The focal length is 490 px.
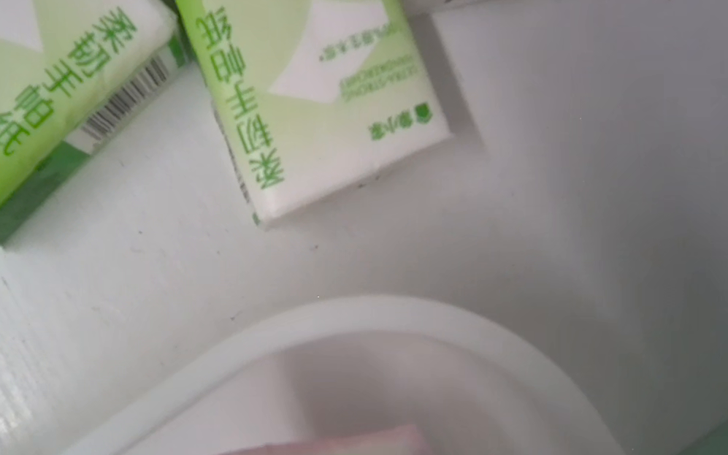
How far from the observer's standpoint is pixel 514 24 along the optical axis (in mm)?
160

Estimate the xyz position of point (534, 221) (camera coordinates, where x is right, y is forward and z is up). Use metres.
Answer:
(0.050, 0.161, 0.001)

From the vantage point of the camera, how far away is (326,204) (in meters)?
0.14

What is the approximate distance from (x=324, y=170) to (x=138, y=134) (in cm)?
5.8

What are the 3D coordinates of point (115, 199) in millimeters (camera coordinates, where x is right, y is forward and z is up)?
(-71, 131, 8)

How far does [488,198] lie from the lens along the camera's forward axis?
6.18 inches

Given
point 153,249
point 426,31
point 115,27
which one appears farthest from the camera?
point 426,31

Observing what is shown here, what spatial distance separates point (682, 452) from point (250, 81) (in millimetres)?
171

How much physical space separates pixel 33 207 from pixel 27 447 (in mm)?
63

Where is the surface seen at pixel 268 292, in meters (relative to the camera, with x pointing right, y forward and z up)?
(-0.028, 0.139, -0.018)

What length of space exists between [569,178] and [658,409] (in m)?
0.07

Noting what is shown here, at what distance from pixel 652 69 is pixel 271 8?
0.12 meters

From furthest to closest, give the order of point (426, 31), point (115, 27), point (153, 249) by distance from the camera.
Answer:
point (426, 31) → point (153, 249) → point (115, 27)

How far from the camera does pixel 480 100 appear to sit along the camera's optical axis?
15.7 centimetres

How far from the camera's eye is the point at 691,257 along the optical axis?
174 mm

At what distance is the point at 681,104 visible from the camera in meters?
0.17

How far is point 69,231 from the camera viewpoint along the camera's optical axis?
0.13 meters

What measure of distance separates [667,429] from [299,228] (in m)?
0.13

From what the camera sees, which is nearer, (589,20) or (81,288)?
(81,288)

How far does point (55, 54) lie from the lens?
10.8 cm

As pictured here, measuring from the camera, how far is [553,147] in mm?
163

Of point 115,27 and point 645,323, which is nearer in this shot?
point 115,27

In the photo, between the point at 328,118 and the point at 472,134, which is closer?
the point at 328,118
